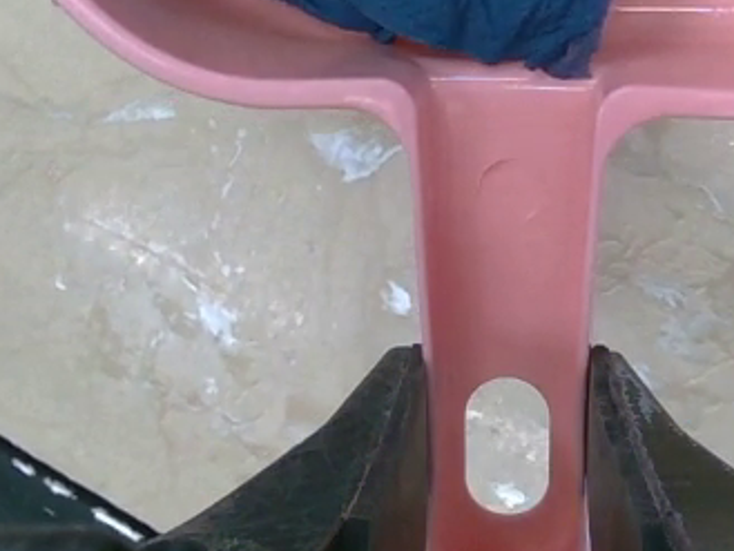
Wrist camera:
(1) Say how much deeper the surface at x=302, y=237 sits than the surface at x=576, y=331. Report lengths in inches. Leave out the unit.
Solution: 6.9
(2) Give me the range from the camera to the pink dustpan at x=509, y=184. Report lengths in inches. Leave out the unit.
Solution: 5.1
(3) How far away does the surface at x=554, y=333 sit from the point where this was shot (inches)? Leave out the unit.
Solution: 5.3
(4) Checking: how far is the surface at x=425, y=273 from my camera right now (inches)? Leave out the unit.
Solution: 5.4
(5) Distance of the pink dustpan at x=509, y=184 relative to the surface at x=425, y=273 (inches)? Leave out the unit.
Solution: 0.7
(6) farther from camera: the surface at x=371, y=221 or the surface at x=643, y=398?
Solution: surface at x=371, y=221
